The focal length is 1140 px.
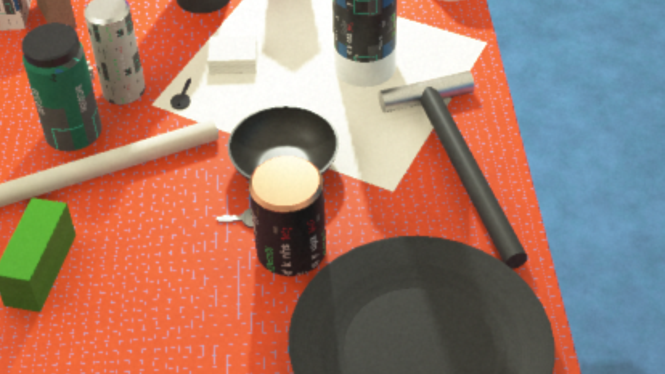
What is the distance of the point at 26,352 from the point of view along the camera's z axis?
44.64 inches

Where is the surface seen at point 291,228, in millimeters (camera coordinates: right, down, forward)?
(-40, 41, 1128)

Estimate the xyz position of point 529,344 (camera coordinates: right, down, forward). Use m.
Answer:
(0.186, 0.148, 1.111)

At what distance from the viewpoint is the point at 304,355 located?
3.622 feet

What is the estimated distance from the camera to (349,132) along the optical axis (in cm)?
132.6

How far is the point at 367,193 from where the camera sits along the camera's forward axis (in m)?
1.26

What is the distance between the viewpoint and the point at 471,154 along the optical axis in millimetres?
1266

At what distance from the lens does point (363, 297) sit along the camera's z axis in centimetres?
116.2

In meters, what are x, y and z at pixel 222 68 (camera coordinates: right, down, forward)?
(-0.134, -0.145, 1.391)

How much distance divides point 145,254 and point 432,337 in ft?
1.03

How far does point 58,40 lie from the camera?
1226 millimetres

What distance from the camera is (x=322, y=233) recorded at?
1.17 m

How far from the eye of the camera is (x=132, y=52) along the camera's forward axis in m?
1.32

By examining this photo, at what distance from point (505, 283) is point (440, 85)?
0.28 m
